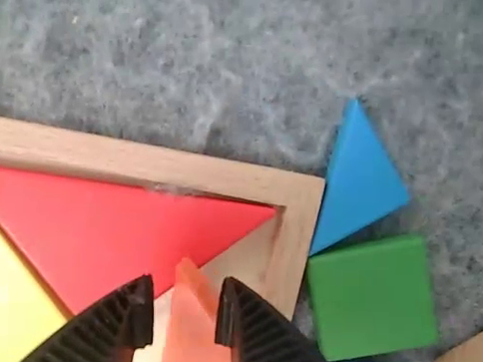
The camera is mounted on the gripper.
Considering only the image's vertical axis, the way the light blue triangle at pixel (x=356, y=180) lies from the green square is up.
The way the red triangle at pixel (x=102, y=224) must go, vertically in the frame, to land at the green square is down.
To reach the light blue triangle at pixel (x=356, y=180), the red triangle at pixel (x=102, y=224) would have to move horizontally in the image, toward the right.
